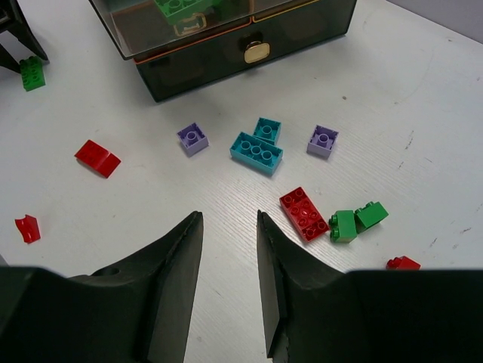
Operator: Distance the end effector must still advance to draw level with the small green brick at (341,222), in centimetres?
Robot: Approx. 9.9 centimetres.
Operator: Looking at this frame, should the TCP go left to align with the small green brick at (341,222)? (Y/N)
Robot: N.
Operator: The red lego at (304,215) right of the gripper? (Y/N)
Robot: Y.
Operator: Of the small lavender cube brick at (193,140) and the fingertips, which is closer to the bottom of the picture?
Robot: The fingertips.
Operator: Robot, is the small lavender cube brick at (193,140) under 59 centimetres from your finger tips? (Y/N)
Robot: Y.
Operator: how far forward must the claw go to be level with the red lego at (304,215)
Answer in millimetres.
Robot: Approx. 116 millimetres.
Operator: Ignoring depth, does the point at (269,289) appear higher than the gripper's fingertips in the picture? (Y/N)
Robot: N.
